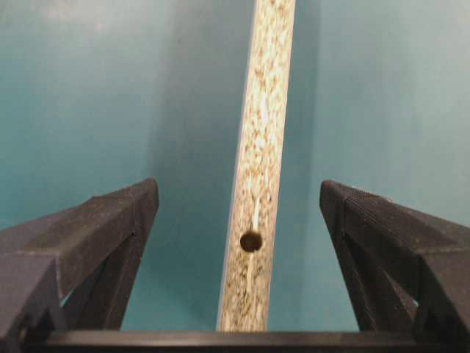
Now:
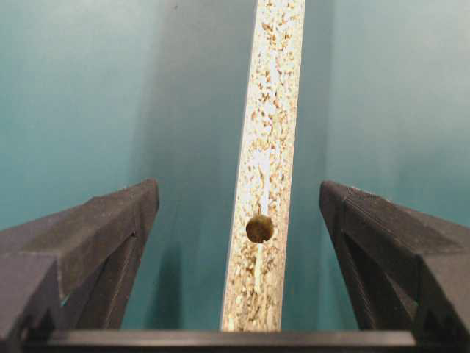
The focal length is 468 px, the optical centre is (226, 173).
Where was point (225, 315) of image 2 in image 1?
[222, 311]
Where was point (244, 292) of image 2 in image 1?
[238, 293]
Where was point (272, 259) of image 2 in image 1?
[261, 266]
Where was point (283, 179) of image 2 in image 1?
[270, 200]
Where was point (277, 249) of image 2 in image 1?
[265, 258]
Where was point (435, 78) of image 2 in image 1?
[406, 104]
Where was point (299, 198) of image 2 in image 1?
[286, 210]
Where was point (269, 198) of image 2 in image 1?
[259, 216]
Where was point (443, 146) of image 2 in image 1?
[411, 165]
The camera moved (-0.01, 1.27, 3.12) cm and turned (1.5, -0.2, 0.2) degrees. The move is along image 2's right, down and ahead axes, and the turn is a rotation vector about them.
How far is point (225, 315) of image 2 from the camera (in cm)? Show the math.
In image 1: (222, 311)
Lens distortion: small
Without the rotation = (222, 311) rotated by (-1.5, 0.2, -0.2) degrees = (224, 324)
Parallax in y = 324 - 315 = 9 px, too small to triangulate
Depth by eye ~ 12.7 cm
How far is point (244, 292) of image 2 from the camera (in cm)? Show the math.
In image 1: (238, 293)
Lens distortion: small
Without the rotation = (238, 293) rotated by (-1.5, 0.2, -0.2) degrees = (240, 306)
Parallax in y = 306 - 292 = 14 px
Pixels from centre = 306 - 173 = 133 px
Depth = (focal length * move down - pixels from centre * move ahead) / parallax = (468 * 1.27 - 133 * 3.12) / 14 = (594.36 - 414.96) / 14 = 179.4 / 14 = 12.8 cm
